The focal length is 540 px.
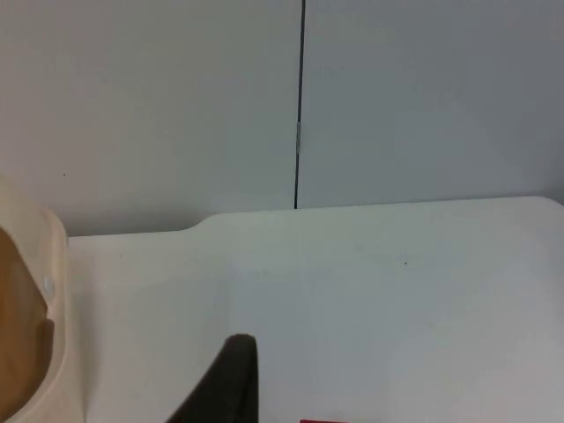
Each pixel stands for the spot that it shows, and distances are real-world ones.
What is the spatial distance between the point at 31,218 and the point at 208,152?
0.227m

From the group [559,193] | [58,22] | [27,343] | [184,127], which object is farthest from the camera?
[559,193]

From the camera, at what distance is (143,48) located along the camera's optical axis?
53.2 centimetres

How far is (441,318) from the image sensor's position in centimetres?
60.6

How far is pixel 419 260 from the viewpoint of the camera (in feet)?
2.200

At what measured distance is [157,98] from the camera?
57.6 centimetres

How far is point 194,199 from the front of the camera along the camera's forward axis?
69.9cm

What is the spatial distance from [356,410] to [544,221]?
0.390m

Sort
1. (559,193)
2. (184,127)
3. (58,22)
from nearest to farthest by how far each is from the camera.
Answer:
(58,22), (184,127), (559,193)

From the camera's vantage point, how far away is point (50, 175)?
643 mm

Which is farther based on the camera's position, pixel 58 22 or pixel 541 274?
pixel 541 274

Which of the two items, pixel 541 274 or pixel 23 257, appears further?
pixel 541 274

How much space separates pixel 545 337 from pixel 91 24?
566 millimetres

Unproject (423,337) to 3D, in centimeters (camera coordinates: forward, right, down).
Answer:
(58.8, 15.5, 12.1)

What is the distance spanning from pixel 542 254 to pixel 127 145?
1.720ft

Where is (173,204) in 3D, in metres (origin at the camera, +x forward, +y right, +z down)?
(0.701, -0.141, -0.030)

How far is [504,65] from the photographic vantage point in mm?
590

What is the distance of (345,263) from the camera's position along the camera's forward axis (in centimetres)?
66.4

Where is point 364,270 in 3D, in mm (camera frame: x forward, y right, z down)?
(656, 102, 54)

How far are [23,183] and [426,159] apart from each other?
0.496 m

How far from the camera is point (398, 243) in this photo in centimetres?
69.2

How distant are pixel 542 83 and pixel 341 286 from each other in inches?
12.80
